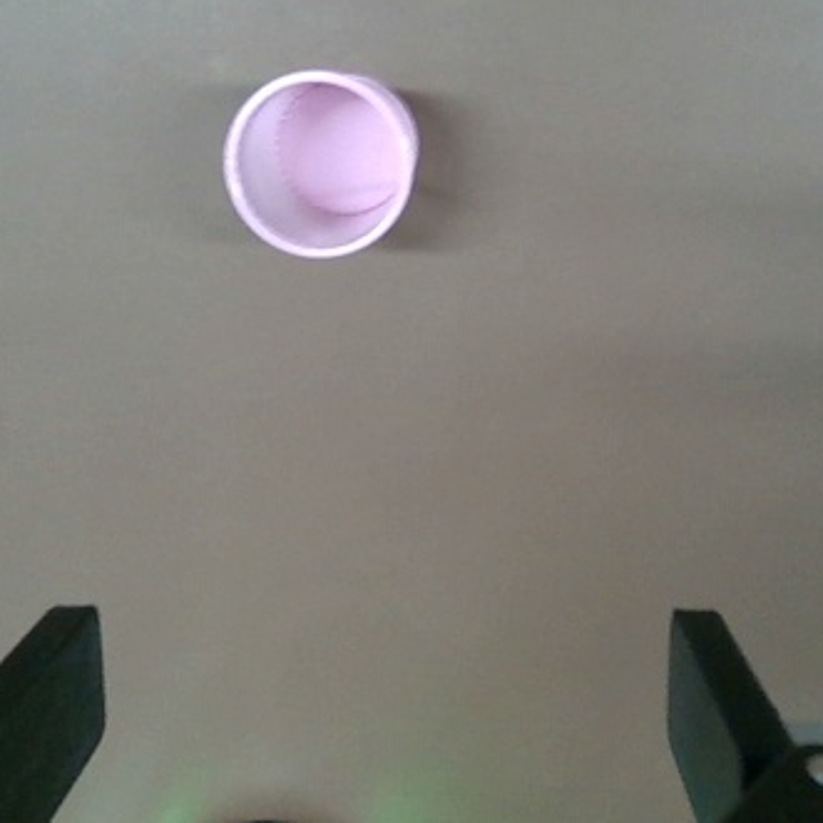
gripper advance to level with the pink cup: 15.7 inches
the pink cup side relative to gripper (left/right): left
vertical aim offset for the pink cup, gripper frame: up 4.2 inches
